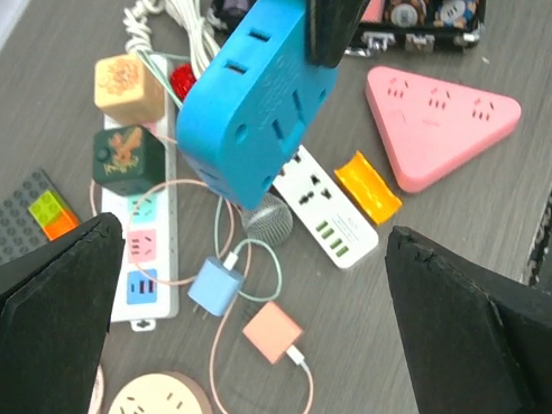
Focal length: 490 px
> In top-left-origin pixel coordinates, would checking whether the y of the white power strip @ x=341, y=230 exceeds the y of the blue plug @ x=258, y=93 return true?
Yes.
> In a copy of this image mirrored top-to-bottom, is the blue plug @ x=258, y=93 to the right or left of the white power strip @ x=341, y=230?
Left.
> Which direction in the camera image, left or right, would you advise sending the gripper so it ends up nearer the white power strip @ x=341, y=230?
Right.
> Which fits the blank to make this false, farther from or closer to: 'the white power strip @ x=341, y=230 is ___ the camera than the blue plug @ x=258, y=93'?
Closer to.
